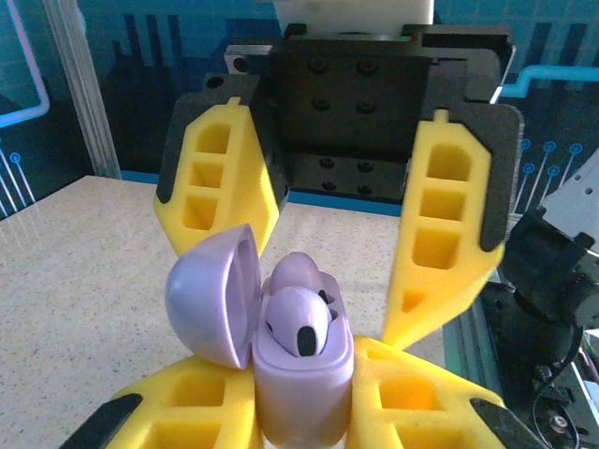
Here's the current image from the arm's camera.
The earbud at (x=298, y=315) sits 69 millimeters from the camera.
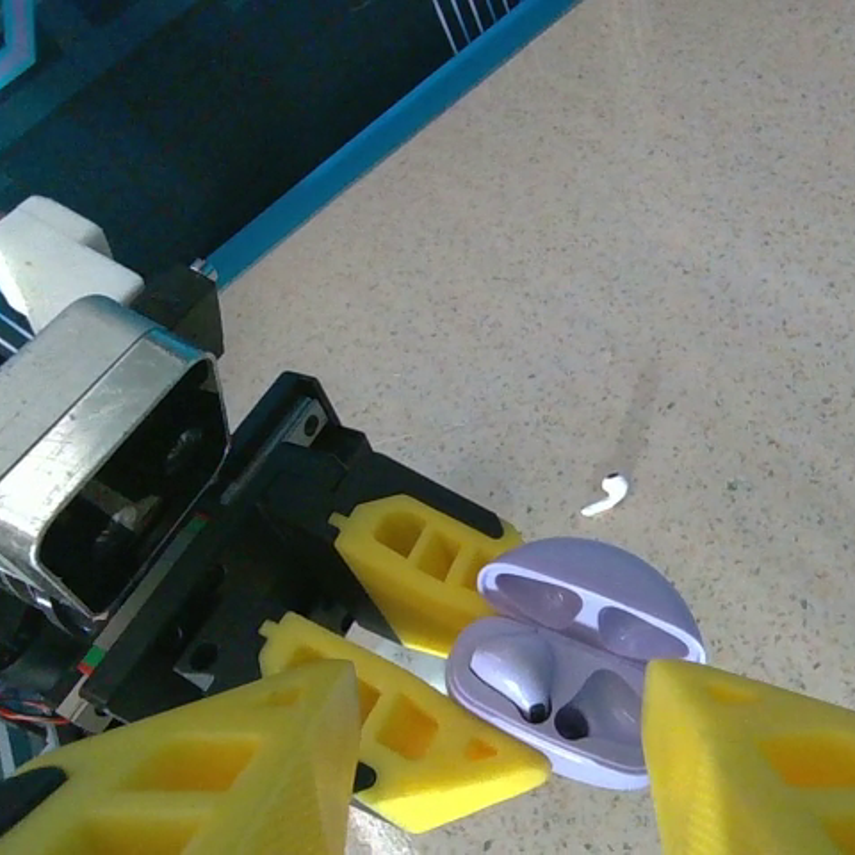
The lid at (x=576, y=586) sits 141 millimeters from the camera.
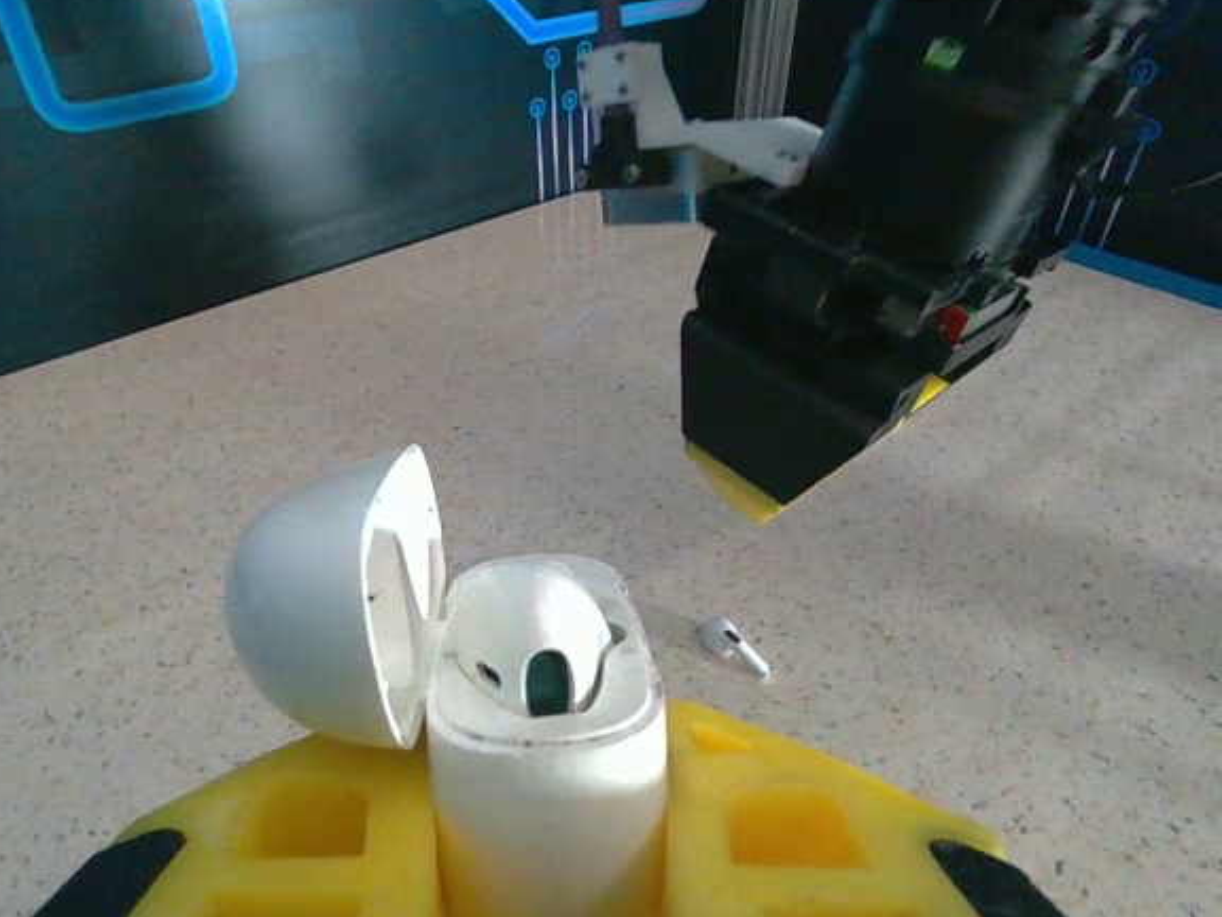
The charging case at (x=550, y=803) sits 61 millimeters from the camera.
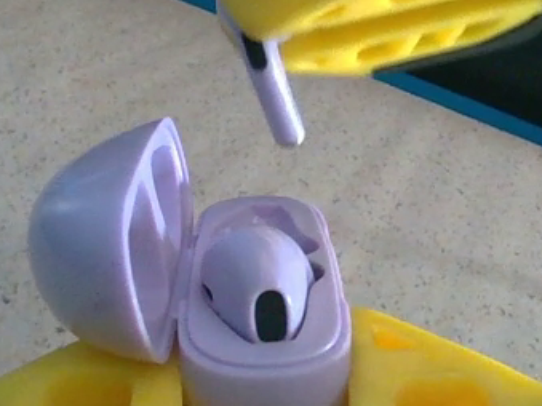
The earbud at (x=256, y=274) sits 69 millimeters from the camera.
